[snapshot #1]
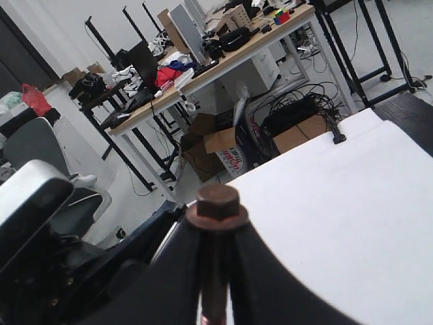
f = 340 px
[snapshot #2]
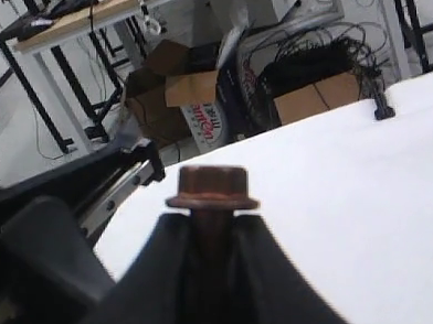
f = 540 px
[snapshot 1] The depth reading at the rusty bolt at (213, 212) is 0.106 m.
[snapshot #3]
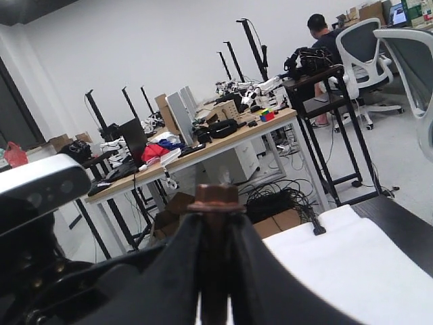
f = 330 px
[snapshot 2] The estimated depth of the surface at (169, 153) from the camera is 2.339 m.
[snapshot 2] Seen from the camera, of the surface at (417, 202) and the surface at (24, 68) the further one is the surface at (24, 68).
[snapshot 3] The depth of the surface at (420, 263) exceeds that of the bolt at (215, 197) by 0.351 m.
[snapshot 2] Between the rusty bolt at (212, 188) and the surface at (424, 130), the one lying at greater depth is the surface at (424, 130).
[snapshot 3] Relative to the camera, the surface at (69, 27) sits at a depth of 4.767 m.
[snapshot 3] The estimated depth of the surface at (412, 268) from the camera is 0.458 m.
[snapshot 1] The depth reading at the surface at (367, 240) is 0.429 m.
